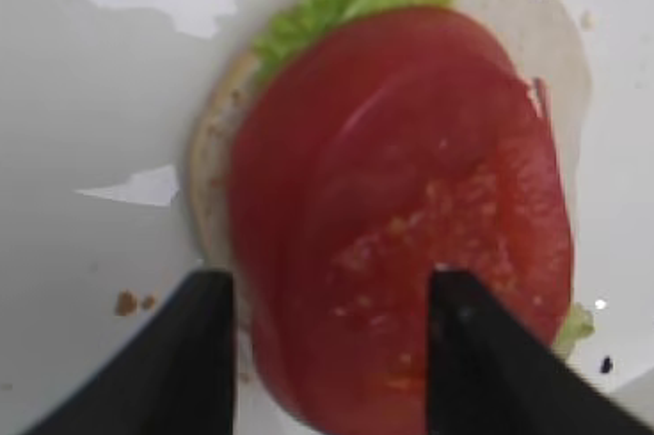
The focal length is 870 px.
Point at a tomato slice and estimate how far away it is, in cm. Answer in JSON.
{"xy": [393, 157], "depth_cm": 14.7}
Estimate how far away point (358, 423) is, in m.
0.162
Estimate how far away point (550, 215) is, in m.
0.167
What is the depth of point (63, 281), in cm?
16.5
